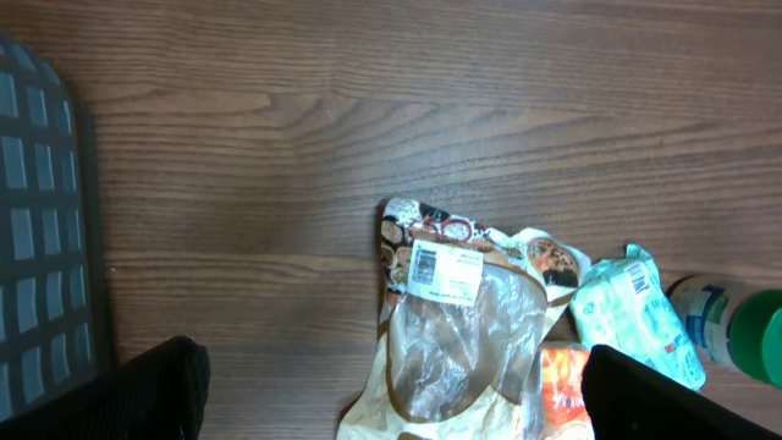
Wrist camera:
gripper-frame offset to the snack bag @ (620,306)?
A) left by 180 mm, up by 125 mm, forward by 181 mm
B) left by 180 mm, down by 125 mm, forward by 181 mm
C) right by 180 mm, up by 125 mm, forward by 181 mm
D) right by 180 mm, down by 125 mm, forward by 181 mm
D
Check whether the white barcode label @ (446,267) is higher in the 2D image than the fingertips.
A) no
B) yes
B
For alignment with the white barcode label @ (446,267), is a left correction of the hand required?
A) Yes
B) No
B
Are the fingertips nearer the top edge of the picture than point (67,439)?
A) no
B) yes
B
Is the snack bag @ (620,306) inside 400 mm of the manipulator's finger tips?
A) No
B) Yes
B
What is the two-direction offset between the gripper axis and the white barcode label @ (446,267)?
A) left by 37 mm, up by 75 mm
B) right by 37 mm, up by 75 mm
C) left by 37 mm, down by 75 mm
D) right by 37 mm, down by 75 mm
D
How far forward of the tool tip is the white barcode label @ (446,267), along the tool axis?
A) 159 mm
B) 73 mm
A
